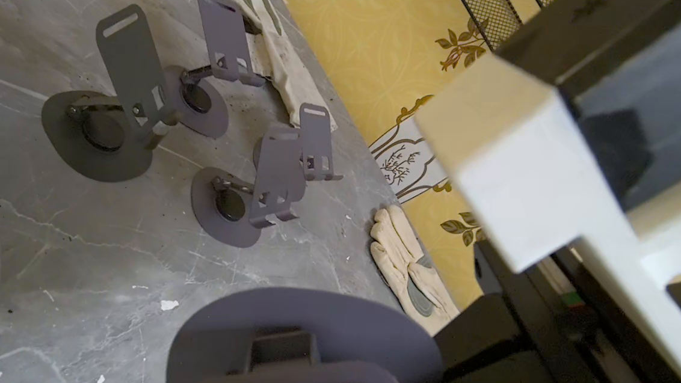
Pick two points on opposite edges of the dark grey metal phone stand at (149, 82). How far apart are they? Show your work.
True size ≈ 20.7 cm
Endpoints: (46, 132), (246, 37)
Size in pixels = √((246 - 46)² + (132 - 37)²) = 221 px
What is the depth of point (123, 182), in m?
0.337
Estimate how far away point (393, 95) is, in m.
0.727
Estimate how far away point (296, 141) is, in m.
0.367
